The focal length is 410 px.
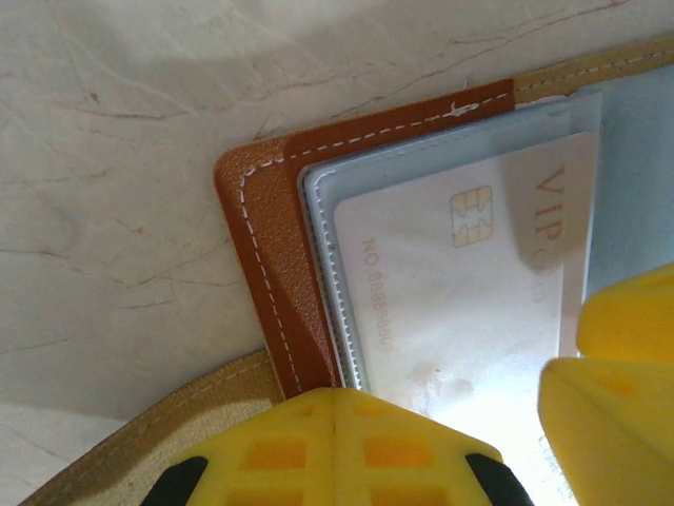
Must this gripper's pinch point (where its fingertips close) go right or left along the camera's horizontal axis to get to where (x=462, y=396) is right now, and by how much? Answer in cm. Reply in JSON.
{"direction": "right", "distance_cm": 3.1}

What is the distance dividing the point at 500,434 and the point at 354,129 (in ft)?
0.294

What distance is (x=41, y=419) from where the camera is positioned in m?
0.078

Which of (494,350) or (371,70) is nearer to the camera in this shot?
(371,70)

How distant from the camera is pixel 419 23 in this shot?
72mm

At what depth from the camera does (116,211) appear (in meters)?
0.068

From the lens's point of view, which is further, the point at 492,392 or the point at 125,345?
the point at 492,392

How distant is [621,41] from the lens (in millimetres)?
86

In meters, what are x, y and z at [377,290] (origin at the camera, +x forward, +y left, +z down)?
(0.080, -0.009, 0.007)

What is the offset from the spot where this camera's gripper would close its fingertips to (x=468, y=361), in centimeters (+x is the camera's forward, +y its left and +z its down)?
(0.1, -3.0, -1.1)

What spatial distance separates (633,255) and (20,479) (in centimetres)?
14.7

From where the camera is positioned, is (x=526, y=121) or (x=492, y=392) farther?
(x=492, y=392)

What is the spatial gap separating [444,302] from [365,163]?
1.34 inches

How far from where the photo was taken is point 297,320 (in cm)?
8.0

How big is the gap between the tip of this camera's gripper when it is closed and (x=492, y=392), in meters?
0.040

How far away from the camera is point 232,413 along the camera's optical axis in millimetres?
87

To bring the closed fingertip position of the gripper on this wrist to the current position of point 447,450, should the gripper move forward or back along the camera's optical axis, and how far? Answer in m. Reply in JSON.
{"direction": "back", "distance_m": 0.029}

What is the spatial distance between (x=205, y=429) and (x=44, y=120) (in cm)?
6.4

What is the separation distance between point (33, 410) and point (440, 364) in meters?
0.082

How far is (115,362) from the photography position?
7.8 centimetres

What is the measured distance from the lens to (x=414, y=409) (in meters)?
0.096

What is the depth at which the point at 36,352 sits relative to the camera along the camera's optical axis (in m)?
0.073

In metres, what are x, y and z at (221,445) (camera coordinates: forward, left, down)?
(0.066, 0.018, 0.031)

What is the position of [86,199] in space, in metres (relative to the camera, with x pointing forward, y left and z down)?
(0.066, 0.039, -0.009)
